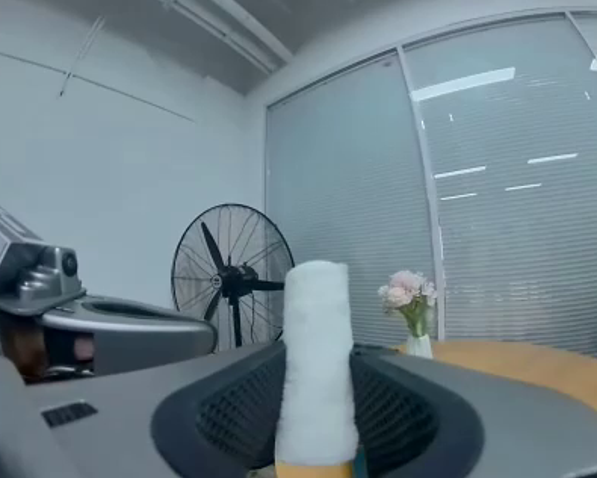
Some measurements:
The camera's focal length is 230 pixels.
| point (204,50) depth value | 1.664 m |
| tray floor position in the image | Tray floor not found |
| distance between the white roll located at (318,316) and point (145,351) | 0.100 m |
